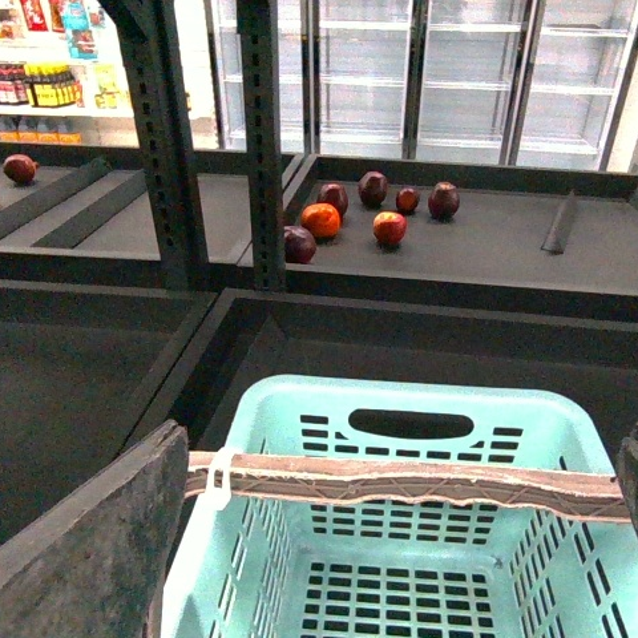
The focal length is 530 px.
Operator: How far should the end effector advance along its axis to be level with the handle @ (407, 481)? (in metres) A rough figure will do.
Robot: 0.08
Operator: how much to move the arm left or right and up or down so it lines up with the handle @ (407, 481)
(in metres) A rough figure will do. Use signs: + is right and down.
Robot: [0.01, 0.10]
